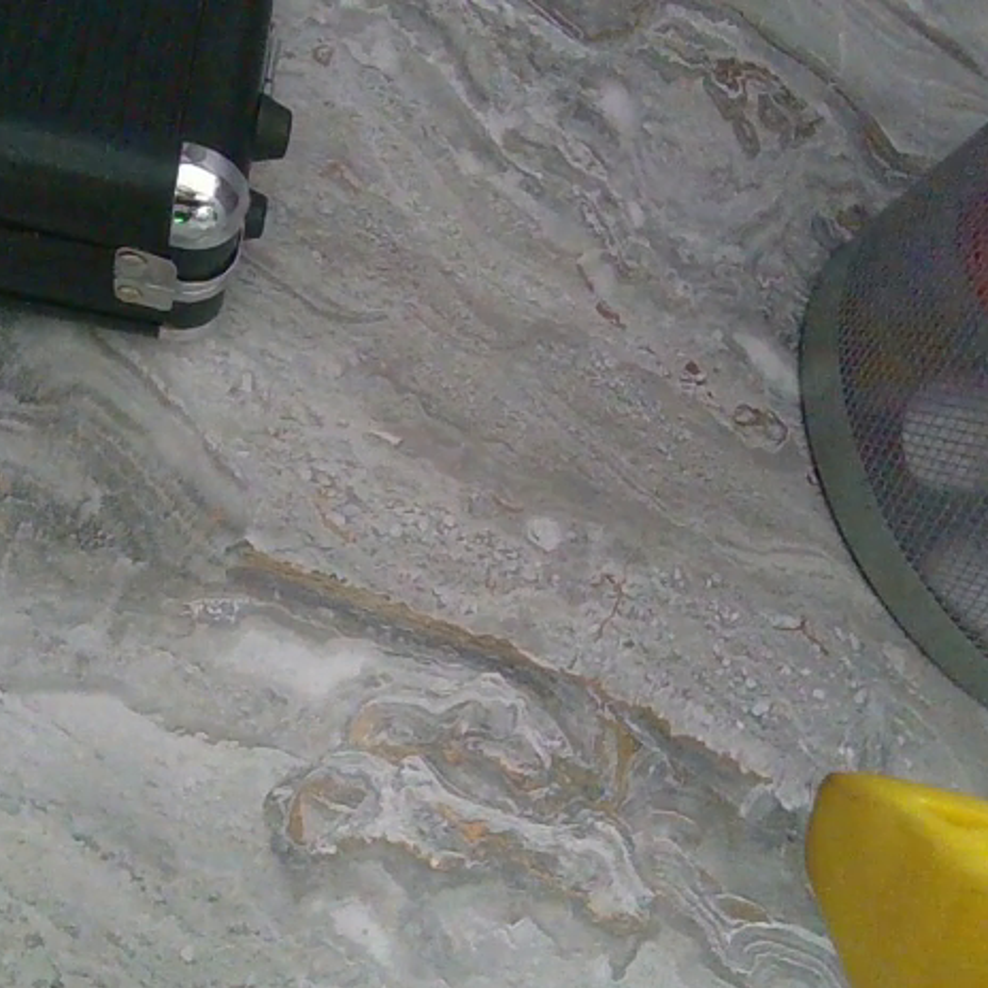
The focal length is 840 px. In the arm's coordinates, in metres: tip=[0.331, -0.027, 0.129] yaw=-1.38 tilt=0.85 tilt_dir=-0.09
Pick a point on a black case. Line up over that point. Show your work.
Black case: pixel (52, 154)
Going straight down, the gripper lands at: (239, 825)
Gap right in the picture: about -0.054 m
Gap up in the picture: about 0.123 m
Picture right, in the arm's axes = (cos(yaw), sin(yaw)) = (cos(-1.38), sin(-1.38)) = (0.190, -0.982)
Picture up, in the arm's axes = (-sin(yaw), cos(yaw)) = (0.982, 0.190)
Move = gap right * picture right + gap up * picture up = -0.054 * (0.190, -0.982) + 0.123 * (0.982, 0.190) = (0.111, 0.076) m
Goal = tip + move = (0.331, -0.027) + (0.111, 0.076) = (0.442, 0.049) m
Length of the move = sqrt(0.111^2 + 0.076^2) = 0.135 m
Lined up before the move (within 0.02 m)? 0.135 >= 0.02, so no
